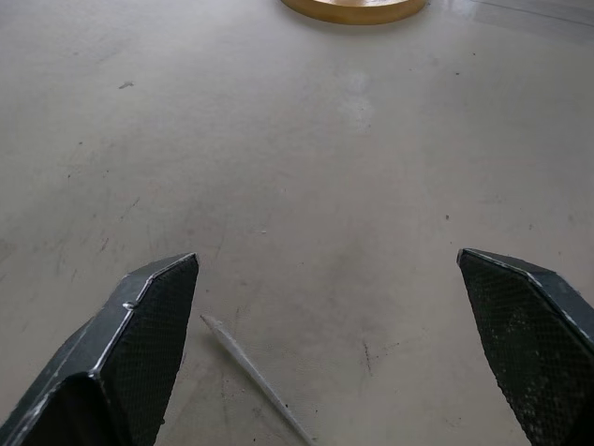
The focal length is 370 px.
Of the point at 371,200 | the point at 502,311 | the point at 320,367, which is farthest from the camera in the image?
the point at 371,200

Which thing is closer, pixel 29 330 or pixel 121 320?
pixel 121 320

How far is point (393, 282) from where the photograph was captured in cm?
14.5

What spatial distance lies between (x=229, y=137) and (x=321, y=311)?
0.343ft

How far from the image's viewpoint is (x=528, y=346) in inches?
2.89

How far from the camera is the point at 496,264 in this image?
0.279 ft

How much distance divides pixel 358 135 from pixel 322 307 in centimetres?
9.8

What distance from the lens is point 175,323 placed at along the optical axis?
84 mm

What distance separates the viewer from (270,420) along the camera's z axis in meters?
0.12

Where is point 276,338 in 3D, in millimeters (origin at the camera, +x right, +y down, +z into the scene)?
(-7, 41, 131)

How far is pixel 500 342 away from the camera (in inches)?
3.28

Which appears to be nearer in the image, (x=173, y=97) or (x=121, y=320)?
(x=121, y=320)

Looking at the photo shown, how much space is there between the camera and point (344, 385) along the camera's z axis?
12.3cm

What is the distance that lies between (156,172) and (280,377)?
0.365 feet

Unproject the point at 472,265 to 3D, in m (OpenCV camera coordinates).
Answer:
(0.045, 0.011, 0.095)

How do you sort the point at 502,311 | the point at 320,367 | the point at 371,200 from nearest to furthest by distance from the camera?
the point at 502,311
the point at 320,367
the point at 371,200

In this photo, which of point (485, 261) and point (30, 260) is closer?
point (485, 261)

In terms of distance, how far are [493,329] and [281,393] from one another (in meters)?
0.07

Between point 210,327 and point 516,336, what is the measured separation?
9.6 cm

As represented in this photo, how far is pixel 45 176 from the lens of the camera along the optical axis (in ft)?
0.57

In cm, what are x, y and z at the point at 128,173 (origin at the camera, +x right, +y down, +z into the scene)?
(-8.1, -2.4, 17.5)

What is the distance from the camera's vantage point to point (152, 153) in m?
0.18

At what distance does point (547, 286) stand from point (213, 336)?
0.336 ft
